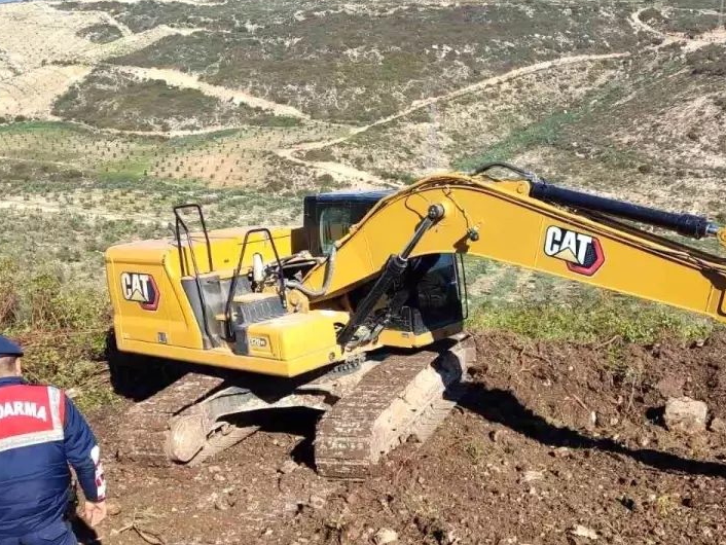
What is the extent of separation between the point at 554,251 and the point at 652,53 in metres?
58.9

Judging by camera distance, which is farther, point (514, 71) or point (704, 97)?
point (514, 71)

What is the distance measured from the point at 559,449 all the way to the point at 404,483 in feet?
5.33

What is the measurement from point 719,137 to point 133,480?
38.0 m

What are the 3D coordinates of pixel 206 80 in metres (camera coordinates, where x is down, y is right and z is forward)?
(-13.36, -10.86, 62.91)

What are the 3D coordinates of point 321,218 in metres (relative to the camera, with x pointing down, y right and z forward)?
(-0.55, -0.42, 9.07)

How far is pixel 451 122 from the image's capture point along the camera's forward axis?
2014 inches

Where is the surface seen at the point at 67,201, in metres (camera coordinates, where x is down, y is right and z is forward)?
(-2.65, -10.99, 33.94)

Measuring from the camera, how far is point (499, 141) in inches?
1876

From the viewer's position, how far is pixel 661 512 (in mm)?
6561

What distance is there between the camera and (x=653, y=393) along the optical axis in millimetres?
8965

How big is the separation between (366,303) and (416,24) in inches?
2653

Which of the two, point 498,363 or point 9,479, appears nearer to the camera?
point 9,479

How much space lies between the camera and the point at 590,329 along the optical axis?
38.3 ft

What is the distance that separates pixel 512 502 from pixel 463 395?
2.45m

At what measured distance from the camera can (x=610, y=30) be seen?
69.3 metres

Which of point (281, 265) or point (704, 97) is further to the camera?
point (704, 97)

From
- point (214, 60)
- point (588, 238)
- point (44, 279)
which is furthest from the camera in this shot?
point (214, 60)

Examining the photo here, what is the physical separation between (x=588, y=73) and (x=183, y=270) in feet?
179

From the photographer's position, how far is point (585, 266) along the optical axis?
637cm

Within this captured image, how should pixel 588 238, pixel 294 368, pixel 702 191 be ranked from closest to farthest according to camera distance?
pixel 588 238, pixel 294 368, pixel 702 191

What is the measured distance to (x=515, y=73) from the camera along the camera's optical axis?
60.4 metres

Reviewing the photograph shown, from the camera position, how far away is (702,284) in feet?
19.3
